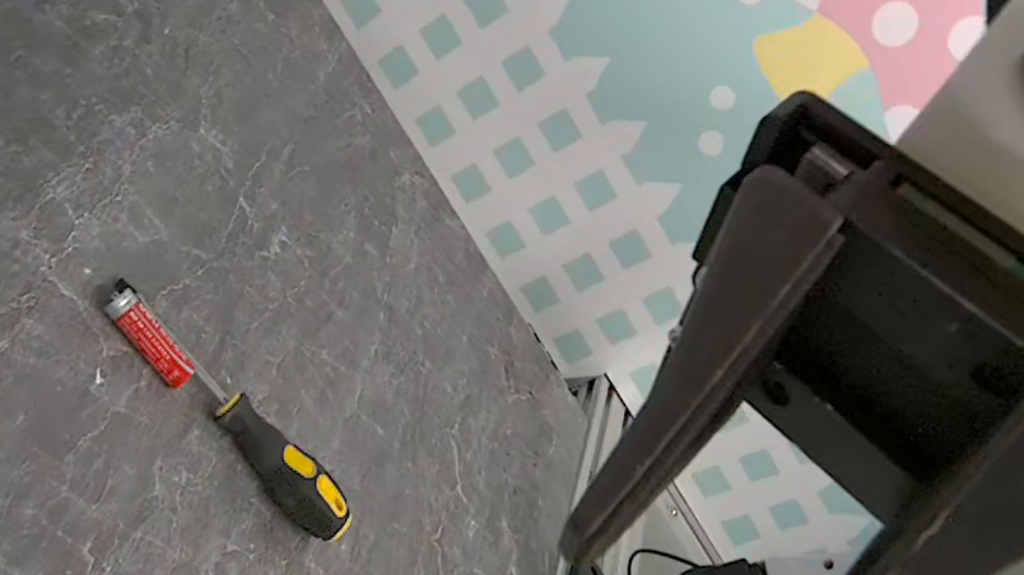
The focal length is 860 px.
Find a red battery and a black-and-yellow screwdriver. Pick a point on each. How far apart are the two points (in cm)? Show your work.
Red battery: at (131, 316), depth ≈ 38.5 cm
Black-and-yellow screwdriver: at (301, 490), depth ≈ 41.2 cm
Offset in the image plane ≈ 10.8 cm
Depth offset = 41.2 − 38.5 = 2.7 cm
Distance = √(offset in the image plane² + depth offset²) = √(10.8² + 2.7²) = 11.1 cm
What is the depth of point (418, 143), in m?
0.770
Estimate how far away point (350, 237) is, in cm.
57.5
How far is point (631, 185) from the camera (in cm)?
73.7
